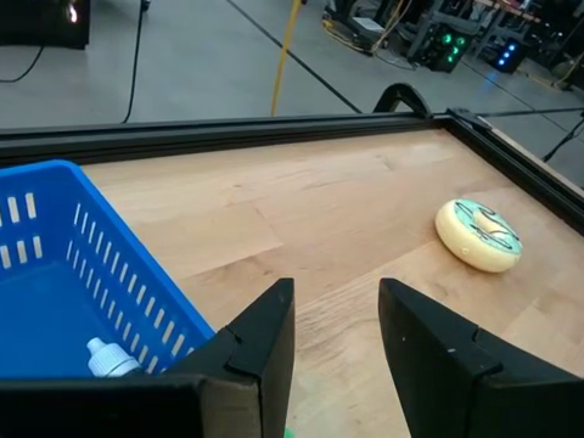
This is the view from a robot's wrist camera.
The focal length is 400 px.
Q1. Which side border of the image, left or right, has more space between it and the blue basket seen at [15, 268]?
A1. right

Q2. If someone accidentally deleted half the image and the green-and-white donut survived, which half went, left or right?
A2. left

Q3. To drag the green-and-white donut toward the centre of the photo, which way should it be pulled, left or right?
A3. left

